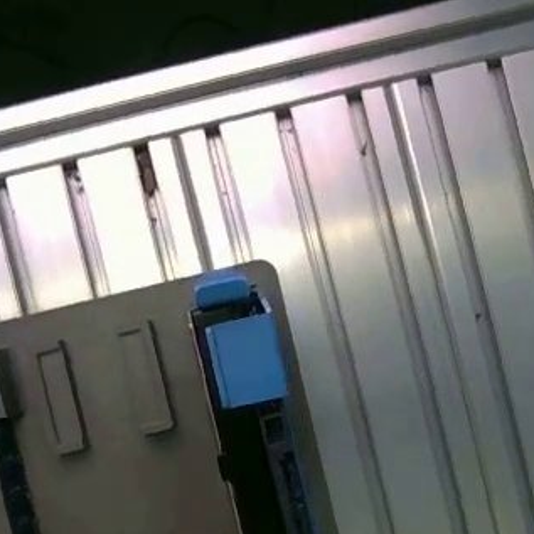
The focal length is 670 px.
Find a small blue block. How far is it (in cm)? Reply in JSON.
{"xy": [246, 354], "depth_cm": 20.5}
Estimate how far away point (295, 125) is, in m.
0.366
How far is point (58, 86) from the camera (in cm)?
118.2
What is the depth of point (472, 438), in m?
0.367
